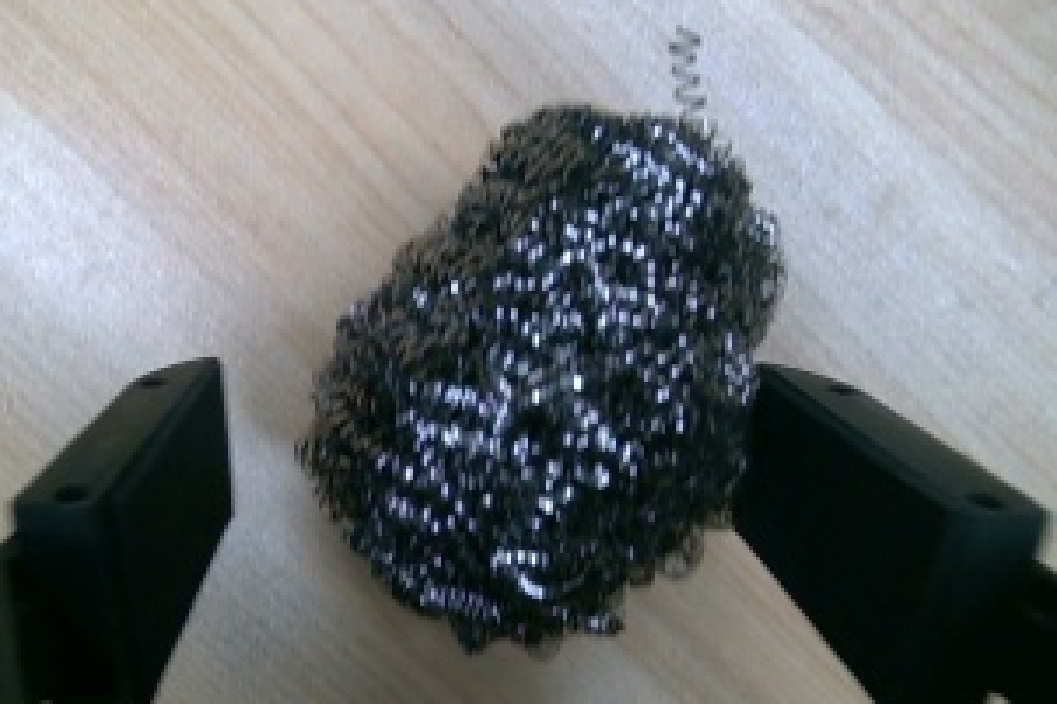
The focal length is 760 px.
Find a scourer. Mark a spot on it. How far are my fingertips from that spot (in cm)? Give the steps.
Where the fingertips would meet: at (478, 425), depth ~ 11.2 cm
Scourer: at (519, 450), depth ~ 8.1 cm
Ahead = object depth - fingertip depth = 8.1 - 11.2 = -3.1 cm
Right of the fingertips ~ 0.2 cm
Down from the fingertips ~ 0.1 cm
Total distance = sqrt(ahead**2 + right**2 + down**2) = sqrt((-3.1)**2 + 0.2**2 + 0.1**2) = 3.1 cm
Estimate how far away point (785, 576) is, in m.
0.09
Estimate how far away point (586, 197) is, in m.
0.08
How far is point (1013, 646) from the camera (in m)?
0.07
